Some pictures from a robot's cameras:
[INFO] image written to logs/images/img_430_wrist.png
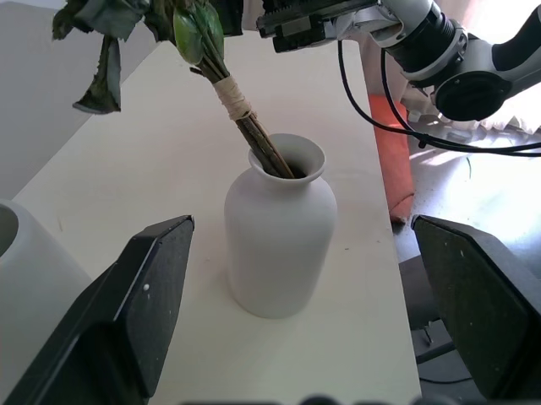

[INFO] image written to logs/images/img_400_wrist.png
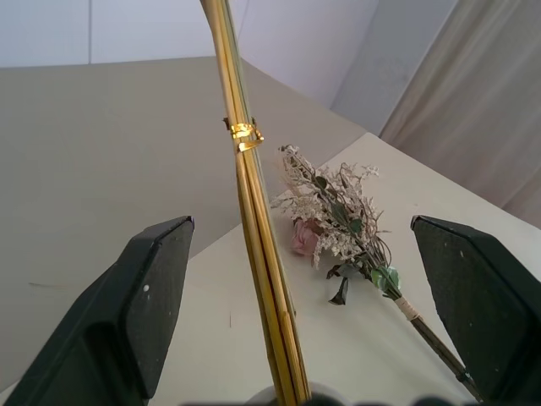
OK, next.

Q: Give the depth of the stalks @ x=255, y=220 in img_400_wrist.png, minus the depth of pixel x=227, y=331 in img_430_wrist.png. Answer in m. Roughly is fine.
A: -0.16
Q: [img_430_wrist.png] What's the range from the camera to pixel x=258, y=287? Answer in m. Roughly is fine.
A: 0.24
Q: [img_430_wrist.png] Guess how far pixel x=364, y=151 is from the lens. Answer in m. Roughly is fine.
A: 0.43
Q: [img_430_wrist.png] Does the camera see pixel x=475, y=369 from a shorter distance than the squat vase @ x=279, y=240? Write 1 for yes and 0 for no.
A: 1
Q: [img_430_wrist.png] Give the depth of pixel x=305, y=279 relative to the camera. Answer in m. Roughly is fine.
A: 0.24
